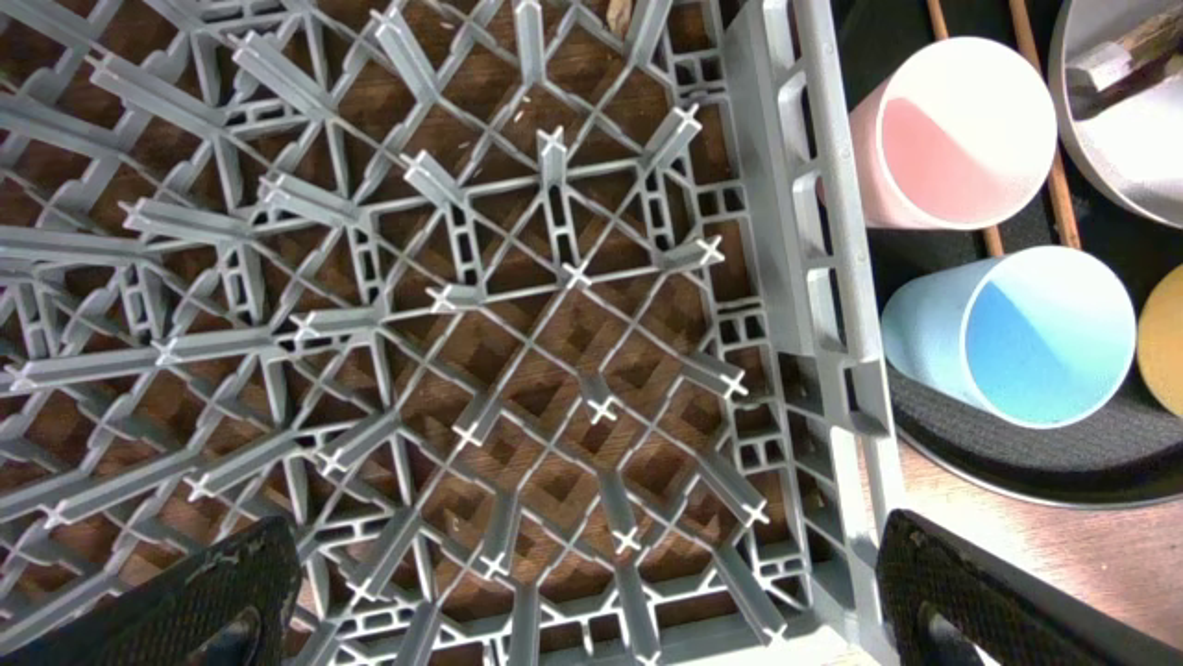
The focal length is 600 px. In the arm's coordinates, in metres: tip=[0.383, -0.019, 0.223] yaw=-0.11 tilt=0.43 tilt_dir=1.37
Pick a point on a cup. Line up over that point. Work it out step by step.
Cup: at (1008, 326)
Going straight down, the gripper lands at: (571, 385)
Offset right in the picture ≈ 0.217 m
Offset up in the picture ≈ 0.034 m
Picture right, in the arm's axes = (cos(yaw), sin(yaw)) = (cos(-0.11), sin(-0.11)) = (0.994, -0.110)
Picture up, in the arm's axes = (-sin(yaw), cos(yaw)) = (0.110, 0.994)
Move = offset right × picture right + offset up × picture up = 0.217 × (0.994, -0.110) + 0.034 × (0.110, 0.994) = (0.219, 0.010) m
New position = tip + move = (0.383, -0.019) + (0.219, 0.010) = (0.602, -0.009) m
Distance to move = √(0.219² + 0.010²) = 0.219 m
Lined up before moving (within 0.02 m)? 0.219 ≥ 0.02, so no
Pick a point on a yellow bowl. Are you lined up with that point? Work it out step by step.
Yellow bowl: at (1152, 330)
Going straight down, the gripper lands at: (571, 385)
Offset right in the picture ≈ 0.316 m
Offset up in the picture ≈ 0.034 m
Picture right, in the arm's axes = (cos(yaw), sin(yaw)) = (cos(-0.11), sin(-0.11)) = (0.994, -0.110)
Picture up, in the arm's axes = (-sin(yaw), cos(yaw)) = (0.110, 0.994)
Move = offset right × picture right + offset up × picture up = 0.316 × (0.994, -0.110) + 0.034 × (0.110, 0.994) = (0.318, -0.001) m
New position = tip + move = (0.383, -0.019) + (0.318, -0.001) = (0.701, -0.020) m
Distance to move = √(0.318² + (-0.001)²) = 0.318 m
Lined up (within 0.02 m)? 0.318 ≥ 0.02, so no
